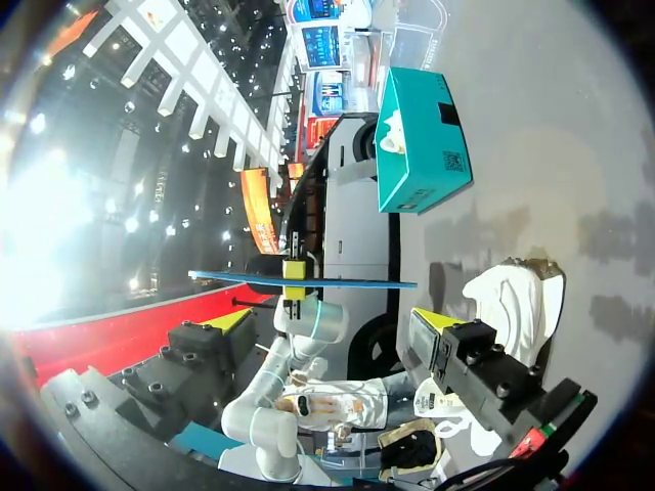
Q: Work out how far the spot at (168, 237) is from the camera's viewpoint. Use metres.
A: 4.378 metres.
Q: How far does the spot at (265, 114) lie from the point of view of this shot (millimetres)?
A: 6789 millimetres.
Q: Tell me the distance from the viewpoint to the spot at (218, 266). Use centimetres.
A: 603.4 centimetres.
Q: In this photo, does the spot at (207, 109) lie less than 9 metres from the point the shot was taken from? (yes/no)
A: Yes.
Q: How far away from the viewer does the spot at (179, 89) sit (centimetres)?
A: 350.1 centimetres.
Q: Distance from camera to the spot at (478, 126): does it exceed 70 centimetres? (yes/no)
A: No.
